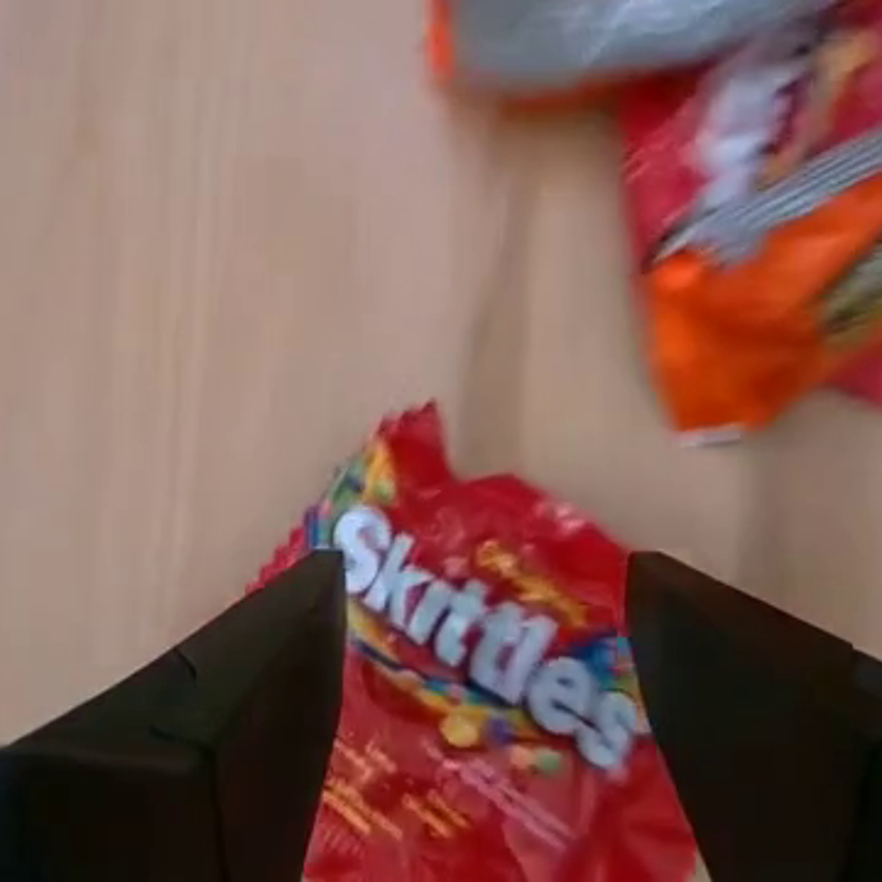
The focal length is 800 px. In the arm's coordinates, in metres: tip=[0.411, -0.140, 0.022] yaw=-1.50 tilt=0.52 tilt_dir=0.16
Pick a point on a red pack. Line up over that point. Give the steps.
Red pack: pixel (501, 782)
Going straight down, the gripper lands at: (498, 586)
Offset right in the picture ≈ 0.000 m
Offset up in the picture ≈ -0.029 m
Picture right, in the arm's axes = (cos(yaw), sin(yaw)) = (cos(-1.50), sin(-1.50)) = (0.071, -0.997)
Picture up, in the arm's axes = (-sin(yaw), cos(yaw)) = (0.997, 0.071)
Move = offset right × picture right + offset up × picture up = 0.000 × (0.071, -0.997) + (-0.029) × (0.997, 0.071) = (-0.029, -0.002) m
New position = tip + move = (0.411, -0.140) + (-0.029, -0.002) = (0.382, -0.142) m
Length of the move = √((-0.029)² + (-0.002)²) = 0.029 m
Lined up to begin with (within 0.02 m)? 0.029 ≥ 0.02, so no
